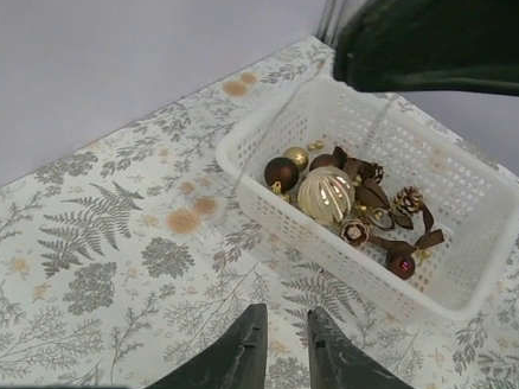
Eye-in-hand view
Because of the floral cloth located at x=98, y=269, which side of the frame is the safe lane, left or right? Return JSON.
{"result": "right"}
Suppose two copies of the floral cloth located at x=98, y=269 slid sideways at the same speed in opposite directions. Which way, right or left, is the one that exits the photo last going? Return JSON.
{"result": "right"}
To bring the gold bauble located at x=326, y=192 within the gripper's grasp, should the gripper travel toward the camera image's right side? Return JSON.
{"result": "yes"}
